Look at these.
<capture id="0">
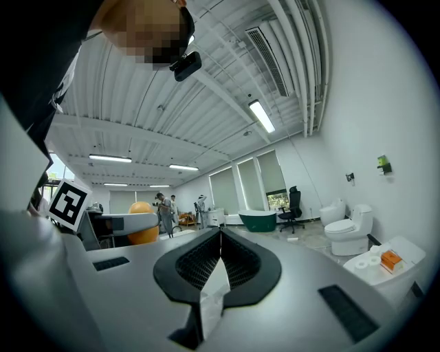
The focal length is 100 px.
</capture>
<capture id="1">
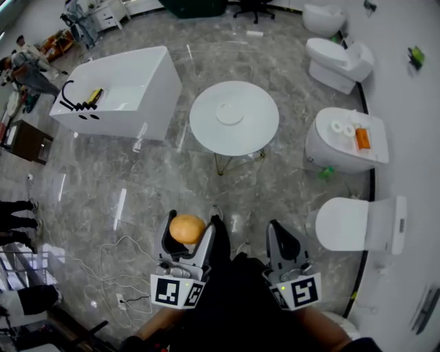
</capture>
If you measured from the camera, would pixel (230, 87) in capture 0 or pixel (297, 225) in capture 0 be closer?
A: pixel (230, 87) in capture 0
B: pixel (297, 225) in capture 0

A: pixel (230, 87) in capture 0

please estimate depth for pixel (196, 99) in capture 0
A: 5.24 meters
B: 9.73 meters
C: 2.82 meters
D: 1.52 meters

D: 1.52 meters

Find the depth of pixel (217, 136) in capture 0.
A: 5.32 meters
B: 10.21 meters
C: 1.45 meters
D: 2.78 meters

D: 2.78 meters

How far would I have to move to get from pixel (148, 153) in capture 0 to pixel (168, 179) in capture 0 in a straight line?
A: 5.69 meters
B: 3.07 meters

B: 3.07 meters

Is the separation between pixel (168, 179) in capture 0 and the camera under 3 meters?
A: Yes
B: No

B: No

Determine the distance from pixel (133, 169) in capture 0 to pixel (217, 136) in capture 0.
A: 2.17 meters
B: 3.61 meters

B: 3.61 meters

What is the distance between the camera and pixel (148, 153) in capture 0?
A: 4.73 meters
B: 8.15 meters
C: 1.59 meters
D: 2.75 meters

D: 2.75 meters

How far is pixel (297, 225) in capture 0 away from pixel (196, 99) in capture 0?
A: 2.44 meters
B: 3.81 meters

B: 3.81 meters

